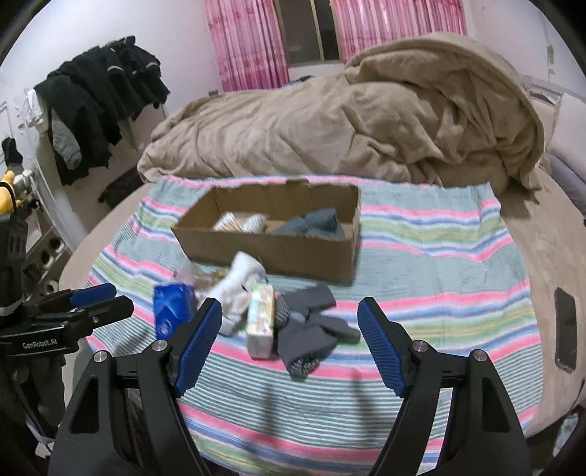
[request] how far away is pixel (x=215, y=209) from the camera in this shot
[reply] Approximately 39.4 cm.
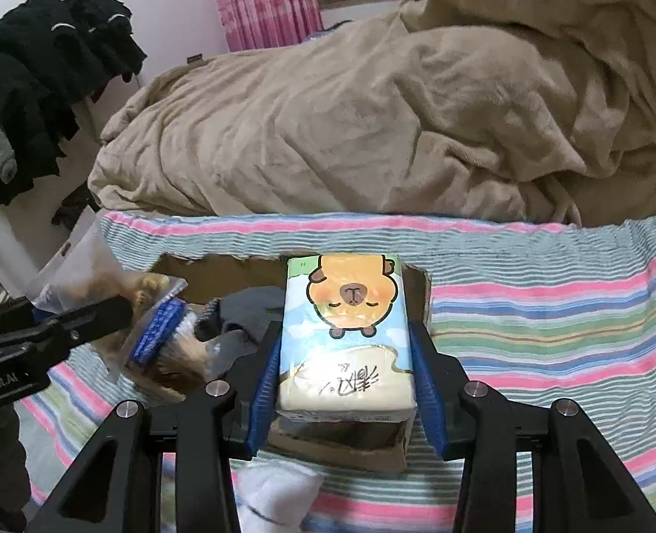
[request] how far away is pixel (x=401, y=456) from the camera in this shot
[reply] Approximately 12.9 cm.
